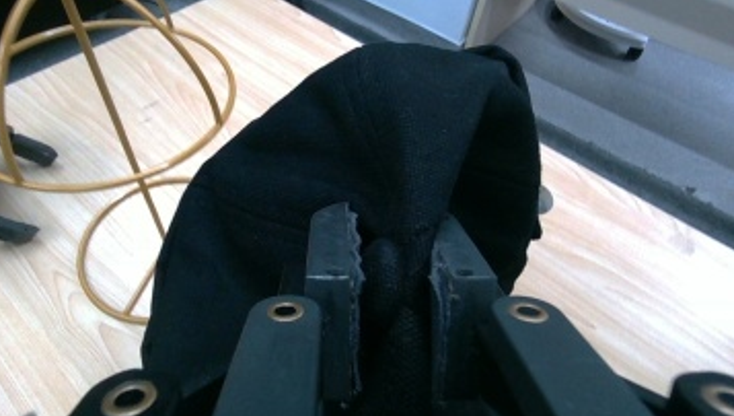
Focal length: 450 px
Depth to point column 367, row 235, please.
12.0 centimetres.
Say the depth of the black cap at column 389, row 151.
12.3 centimetres.
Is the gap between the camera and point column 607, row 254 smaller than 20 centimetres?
No.
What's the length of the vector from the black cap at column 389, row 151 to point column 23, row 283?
39.7 centimetres.
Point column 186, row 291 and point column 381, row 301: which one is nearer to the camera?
Point column 381, row 301.
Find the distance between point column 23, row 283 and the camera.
36.7 centimetres.
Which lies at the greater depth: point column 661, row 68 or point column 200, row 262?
Point column 661, row 68.
